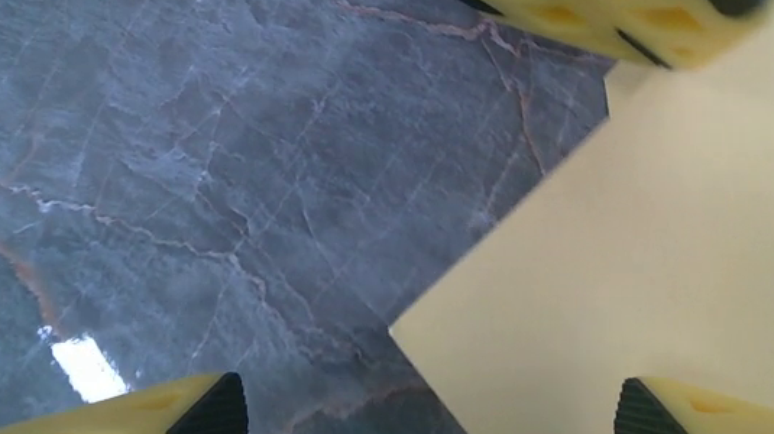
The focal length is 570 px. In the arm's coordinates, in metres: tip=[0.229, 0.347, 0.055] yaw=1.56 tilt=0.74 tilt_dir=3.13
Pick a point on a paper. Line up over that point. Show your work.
Paper: pixel (685, 279)
Spot straight below the gripper: (431, 387)
Offset right in the picture ≈ 0.058 m
Offset up in the picture ≈ 0.025 m
Picture right, in the arm's axes = (cos(yaw), sin(yaw)) = (cos(1.56), sin(1.56)) = (0.011, 1.000)
Picture up, in the arm's axes = (-sin(yaw), cos(yaw)) = (-1.000, 0.011)
Move = offset right × picture right + offset up × picture up = 0.058 × (0.011, 1.000) + 0.025 × (-1.000, 0.011) = (-0.024, 0.058) m
Target = tip + move = (0.229, 0.347) + (-0.024, 0.058) = (0.205, 0.405) m
Length of the move = √((-0.024)² + 0.058²) = 0.063 m
Lined up to begin with (within 0.02 m)? 0.063 ≥ 0.02, so no
